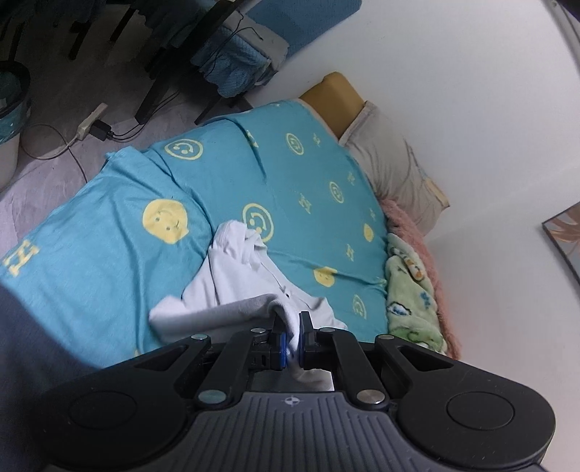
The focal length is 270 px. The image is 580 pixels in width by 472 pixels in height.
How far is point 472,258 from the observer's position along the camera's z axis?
46.81 inches

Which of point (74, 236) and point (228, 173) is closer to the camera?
point (74, 236)

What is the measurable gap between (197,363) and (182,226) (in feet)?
1.019

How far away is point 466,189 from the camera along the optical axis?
49.67 inches

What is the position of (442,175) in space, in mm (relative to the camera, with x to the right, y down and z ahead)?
(807, -414, 1258)

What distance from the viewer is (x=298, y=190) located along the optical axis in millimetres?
653

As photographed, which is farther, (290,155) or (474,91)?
(474,91)

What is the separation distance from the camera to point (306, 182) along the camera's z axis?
704 mm

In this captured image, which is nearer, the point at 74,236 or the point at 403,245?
the point at 74,236

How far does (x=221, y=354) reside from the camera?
0.271 ft

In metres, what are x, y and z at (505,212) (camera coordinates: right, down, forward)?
(1.232, -0.226, 1.198)

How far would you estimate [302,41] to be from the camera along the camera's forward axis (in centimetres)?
102.5

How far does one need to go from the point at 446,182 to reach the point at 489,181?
281 millimetres

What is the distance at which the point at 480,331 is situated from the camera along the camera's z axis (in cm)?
87.7

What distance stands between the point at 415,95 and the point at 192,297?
4.371 ft

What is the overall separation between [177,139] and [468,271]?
4.420 ft

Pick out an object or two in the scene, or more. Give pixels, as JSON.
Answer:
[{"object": "crumpled white cotton garment", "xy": [231, 287]}]

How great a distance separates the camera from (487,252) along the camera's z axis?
1.135 m
